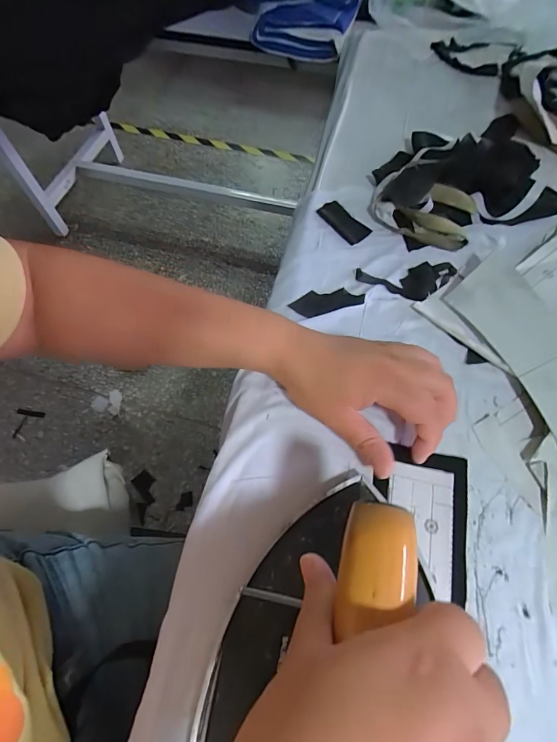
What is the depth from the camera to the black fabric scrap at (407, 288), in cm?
34.8
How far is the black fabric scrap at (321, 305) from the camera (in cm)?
33.9
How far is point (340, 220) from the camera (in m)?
0.381
